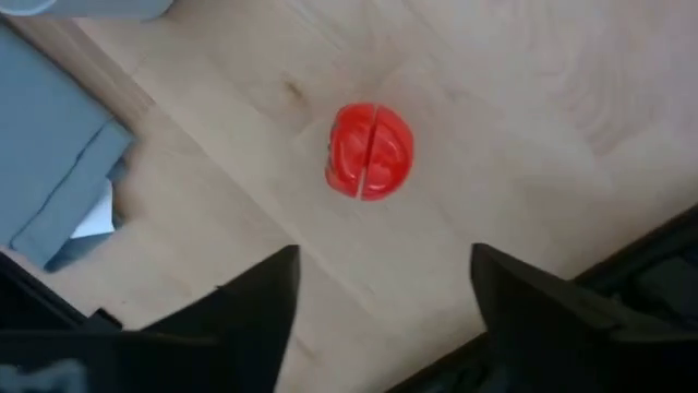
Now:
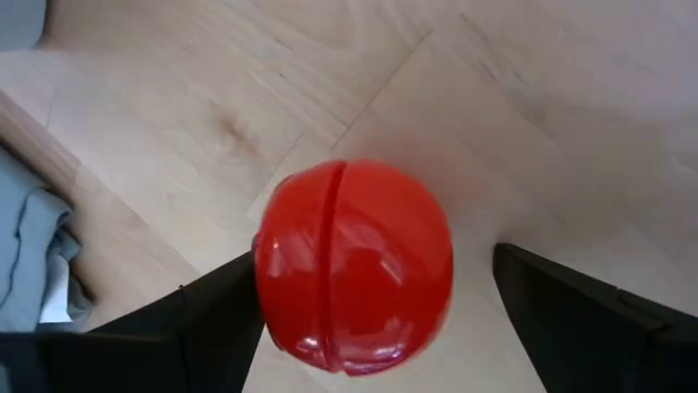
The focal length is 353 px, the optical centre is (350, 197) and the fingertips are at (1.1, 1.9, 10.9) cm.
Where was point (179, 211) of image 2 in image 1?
[236, 141]
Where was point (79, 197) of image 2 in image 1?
[142, 129]
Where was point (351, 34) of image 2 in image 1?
[374, 46]
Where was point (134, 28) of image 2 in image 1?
[239, 20]
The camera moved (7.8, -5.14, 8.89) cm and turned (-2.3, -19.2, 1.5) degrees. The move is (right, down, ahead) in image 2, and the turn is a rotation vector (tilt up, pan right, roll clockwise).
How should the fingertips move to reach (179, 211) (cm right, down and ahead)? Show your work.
Same point in image 1: (236, 141)
Lens distortion: small
With the camera's turn undone = (236, 141) rotated by (2.3, 19.2, -1.5) degrees = (356, 131)
Disparity in x = 356 - 179 = 177 px
Pixels from centre = 356 - 350 = 6 px
Depth = (focal length * move right - pixels from centre * move ahead) / disparity = (353 * 7.8 - 6 * 8.89) / 177 = (2753.4 - 53.34) / 177 = 2700.06 / 177 = 15.3 cm
Right of the camera = (x - centre x) * depth / focal length = (179 - 350) * 15.3 / 353 = -7.4 cm
Down from the camera = (y - centre y) * depth / focal length = (211 - 197) * 15.3 / 353 = 0.6 cm
From the fingertips = (right, down, depth) - fingertips = (-7.4, 0.6, 15.3) - (1.1, 1.9, 10.9) = (-8.5, -1.3, 4.4) cm
Between the fingers? no
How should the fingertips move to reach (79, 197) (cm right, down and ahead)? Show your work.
Same point in image 1: (142, 129)
Lens distortion: small
With the camera's turn undone = (142, 129) rotated by (2.3, 19.2, -1.5) degrees = (277, 127)
Disparity in x = 277 - 79 = 198 px
Pixels from centre = 277 - 350 = -73 px
Depth = (focal length * move right - pixels from centre * move ahead) / disparity = (353 * 7.8 - (-73) * 8.89) / 198 = (2753.4 - (-648.97)) / 198 = 3402.37 / 198 = 17.2 cm
Right of the camera ~ -13.4 cm
Down from the camera ~ 0.0 cm
From the fingertips = (right, down, depth) - fingertips = (-13.4, 0.0, 17.2) - (1.1, 1.9, 10.9) = (-14.5, -1.9, 6.3) cm
Between the fingers? no
